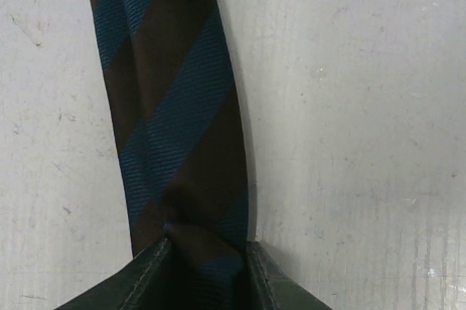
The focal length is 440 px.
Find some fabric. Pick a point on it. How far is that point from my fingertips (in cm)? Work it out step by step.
Where the fingertips would meet: pixel (209, 250), depth ≈ 14.9 cm
Fabric: pixel (156, 14), depth ≈ 15.8 cm
Forward = object depth − fingertip depth = 15.8 − 14.9 = 0.9 cm
Right of the fingertips ≈ -1.9 cm
Down from the fingertips ≈ -8.4 cm
Distance = √(forward² + right² + down²) = √(0.9² + (-1.9)² + (-8.4)²) = 8.7 cm
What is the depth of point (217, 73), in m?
0.155
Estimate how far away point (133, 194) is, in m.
0.160
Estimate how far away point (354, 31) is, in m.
0.153
